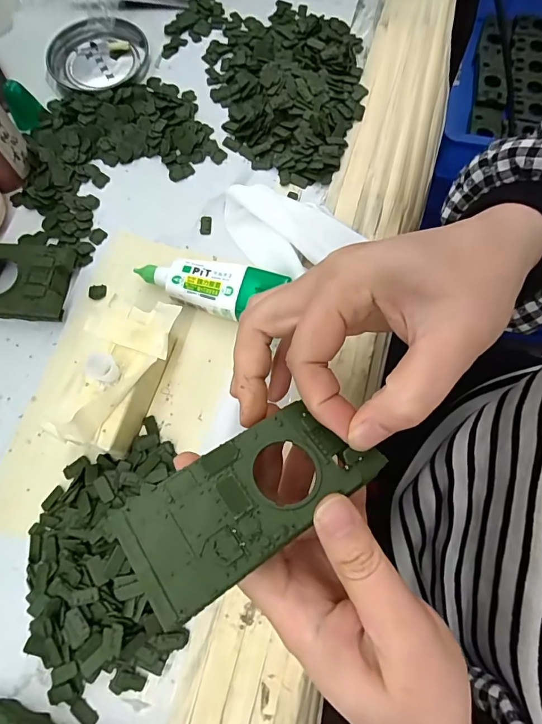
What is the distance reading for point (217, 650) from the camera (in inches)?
8.34

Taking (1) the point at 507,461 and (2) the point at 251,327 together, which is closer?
(2) the point at 251,327

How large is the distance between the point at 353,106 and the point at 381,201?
8.2cm

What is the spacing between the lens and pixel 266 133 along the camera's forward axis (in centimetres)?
31.0

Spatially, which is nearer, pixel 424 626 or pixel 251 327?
pixel 424 626

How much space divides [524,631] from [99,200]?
356 millimetres

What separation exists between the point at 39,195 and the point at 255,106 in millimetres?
170

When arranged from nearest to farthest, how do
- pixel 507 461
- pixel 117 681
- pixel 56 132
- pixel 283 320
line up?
1. pixel 283 320
2. pixel 117 681
3. pixel 507 461
4. pixel 56 132

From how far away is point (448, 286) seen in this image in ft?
0.526

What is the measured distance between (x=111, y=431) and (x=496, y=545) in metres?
0.224

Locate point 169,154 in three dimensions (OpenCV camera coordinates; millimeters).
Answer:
(-75, -153, 310)

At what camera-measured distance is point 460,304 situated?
161 mm

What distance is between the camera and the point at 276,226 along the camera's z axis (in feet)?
0.898

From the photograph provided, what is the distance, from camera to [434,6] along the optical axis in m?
0.350

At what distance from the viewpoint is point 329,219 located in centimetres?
27.8

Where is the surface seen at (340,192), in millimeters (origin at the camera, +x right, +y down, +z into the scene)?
(48, -118, 293)

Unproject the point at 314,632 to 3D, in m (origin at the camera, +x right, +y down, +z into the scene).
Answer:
(0.016, 0.098, 0.153)

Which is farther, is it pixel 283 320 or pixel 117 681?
pixel 117 681

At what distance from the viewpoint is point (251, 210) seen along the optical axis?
28.1 cm

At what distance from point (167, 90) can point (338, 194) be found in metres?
0.165

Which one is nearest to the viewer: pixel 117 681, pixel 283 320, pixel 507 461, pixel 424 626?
pixel 424 626

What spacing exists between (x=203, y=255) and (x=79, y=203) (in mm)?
99

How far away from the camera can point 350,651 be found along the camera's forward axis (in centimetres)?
15.2
